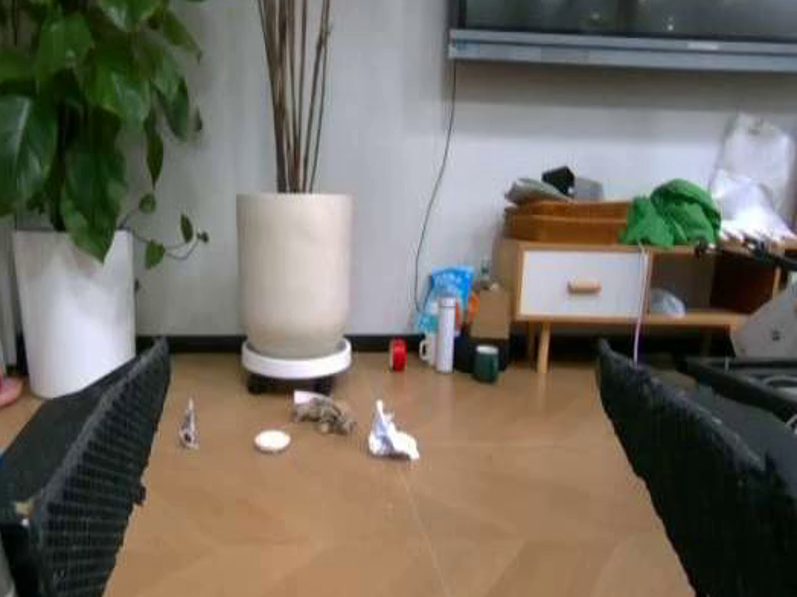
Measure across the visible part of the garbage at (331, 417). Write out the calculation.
True span ≈ 19.2 cm
Edges: (295, 403), (354, 426)
Span in pixels = √((354 − 295)² + (426 − 403)²) = 63 px
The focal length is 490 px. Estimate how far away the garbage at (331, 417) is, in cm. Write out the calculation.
Depth = focal length × true span ÷ span in pixels = 490 × 19.2 ÷ 63 = 149.3 cm
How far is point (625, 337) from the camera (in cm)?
202.9
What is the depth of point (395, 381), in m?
1.77
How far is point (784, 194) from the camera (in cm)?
202.5
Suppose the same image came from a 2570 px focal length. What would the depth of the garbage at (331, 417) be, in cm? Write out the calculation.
Depth = focal length × true span ÷ span in pixels = 2570 × 19.2 ÷ 63 = 783.2 cm
